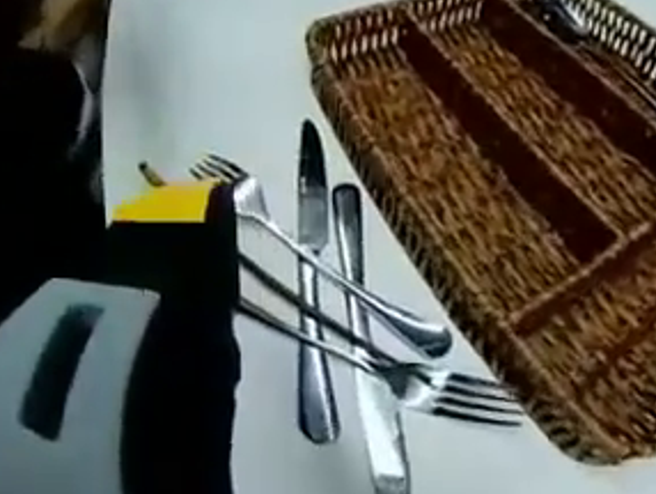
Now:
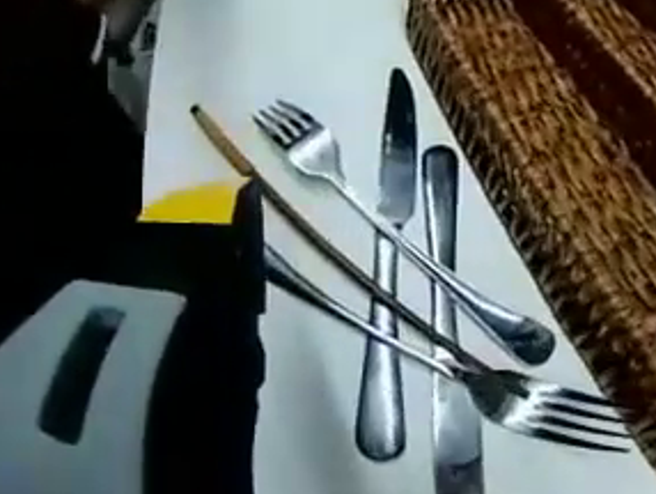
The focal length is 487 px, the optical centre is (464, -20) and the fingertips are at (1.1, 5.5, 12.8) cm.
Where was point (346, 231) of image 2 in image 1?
[274, 258]
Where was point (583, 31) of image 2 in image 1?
[459, 77]
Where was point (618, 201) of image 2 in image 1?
[498, 219]
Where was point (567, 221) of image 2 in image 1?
[446, 239]
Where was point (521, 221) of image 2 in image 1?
[413, 240]
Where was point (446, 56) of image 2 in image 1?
[341, 108]
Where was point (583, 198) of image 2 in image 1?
[468, 219]
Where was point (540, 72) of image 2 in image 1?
[429, 114]
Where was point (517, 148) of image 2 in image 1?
[399, 183]
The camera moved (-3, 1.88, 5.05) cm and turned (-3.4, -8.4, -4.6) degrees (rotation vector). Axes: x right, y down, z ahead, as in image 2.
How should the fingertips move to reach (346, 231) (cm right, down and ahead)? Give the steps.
In image 1: (274, 258)
Lens distortion: too large to triangulate
Estimated depth: about 20.8 cm
Right of the camera: about -5.7 cm
Down from the camera: about 12.1 cm
From the fingertips = (right, down, depth) - fingertips = (-5.7, 12.1, 20.8) - (1.1, 5.5, 12.8) = (-6.8, 6.6, 8.0) cm
Between the fingers? no
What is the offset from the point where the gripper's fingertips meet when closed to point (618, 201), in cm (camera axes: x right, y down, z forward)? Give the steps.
In image 1: (498, 219)
Lens distortion: too large to triangulate
Estimated depth: about 22.4 cm
Right of the camera: about 8.0 cm
Down from the camera: about 11.4 cm
From the fingertips = (right, down, depth) - fingertips = (8.0, 11.4, 22.4) - (1.1, 5.5, 12.8) = (6.9, 5.9, 9.6) cm
Between the fingers? no
